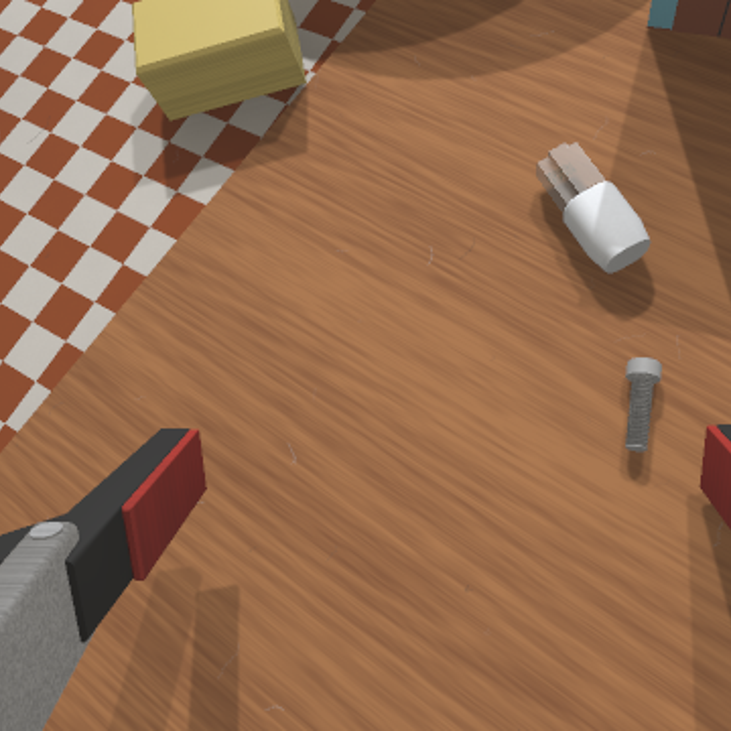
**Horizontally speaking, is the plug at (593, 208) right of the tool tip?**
yes

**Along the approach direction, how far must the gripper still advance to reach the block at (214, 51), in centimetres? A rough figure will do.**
7

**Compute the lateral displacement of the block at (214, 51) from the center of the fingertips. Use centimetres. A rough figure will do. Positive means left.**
7

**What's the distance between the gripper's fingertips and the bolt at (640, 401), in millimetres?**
45

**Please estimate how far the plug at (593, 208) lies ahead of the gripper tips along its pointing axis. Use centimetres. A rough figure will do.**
4

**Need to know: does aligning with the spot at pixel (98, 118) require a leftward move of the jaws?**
yes

